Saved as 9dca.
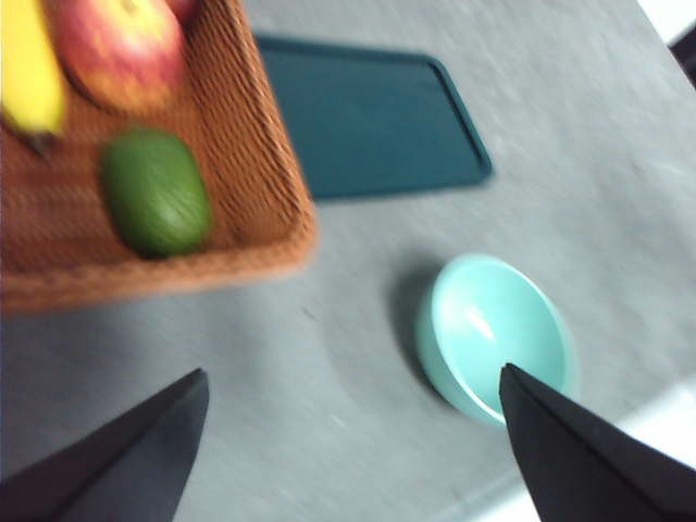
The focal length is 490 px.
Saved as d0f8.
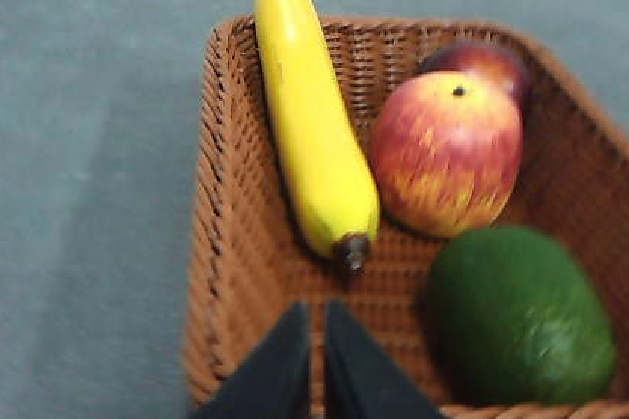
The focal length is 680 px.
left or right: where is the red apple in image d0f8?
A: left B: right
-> B
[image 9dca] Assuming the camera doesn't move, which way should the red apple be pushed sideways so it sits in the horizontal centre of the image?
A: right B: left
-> A
